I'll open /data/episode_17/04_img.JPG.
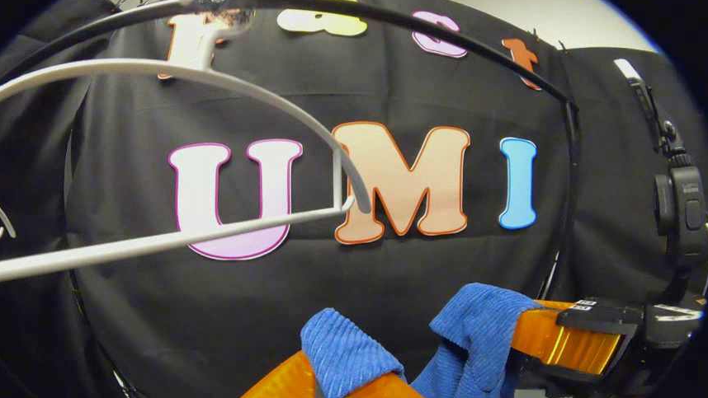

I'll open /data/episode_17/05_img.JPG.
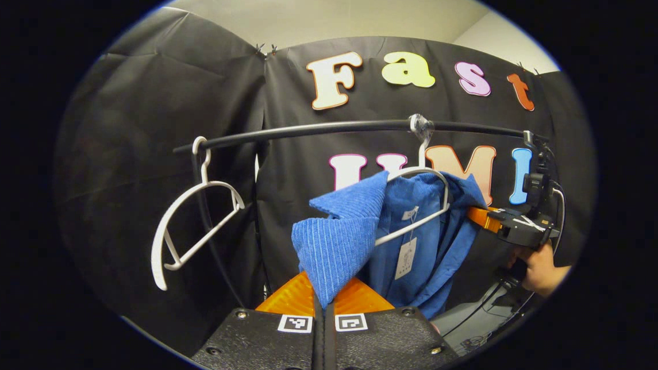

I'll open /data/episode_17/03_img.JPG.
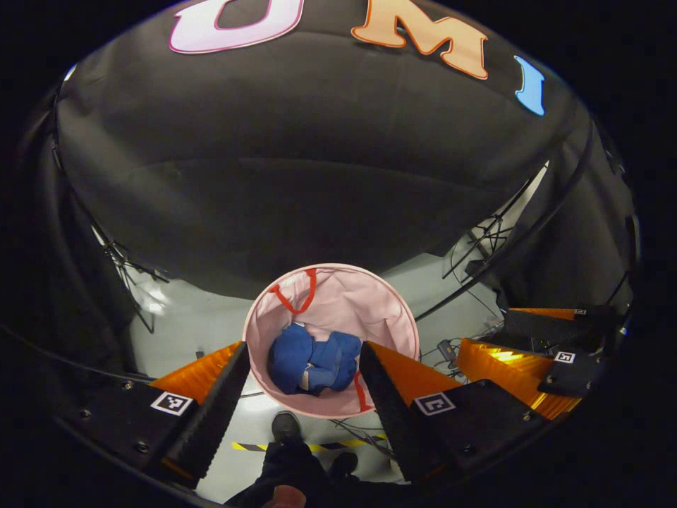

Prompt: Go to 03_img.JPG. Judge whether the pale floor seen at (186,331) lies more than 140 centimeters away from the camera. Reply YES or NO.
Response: NO.

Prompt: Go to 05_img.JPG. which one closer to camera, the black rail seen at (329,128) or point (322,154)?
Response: black rail seen at (329,128)

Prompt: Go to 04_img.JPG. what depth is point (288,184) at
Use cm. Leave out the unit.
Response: 55.5

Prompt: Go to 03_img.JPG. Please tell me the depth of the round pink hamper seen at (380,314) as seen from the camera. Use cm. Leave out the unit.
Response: 53.2

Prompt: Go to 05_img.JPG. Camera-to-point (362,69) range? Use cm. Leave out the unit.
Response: 64.2

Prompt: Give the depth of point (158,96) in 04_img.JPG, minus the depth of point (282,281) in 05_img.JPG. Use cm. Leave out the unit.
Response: -33.2

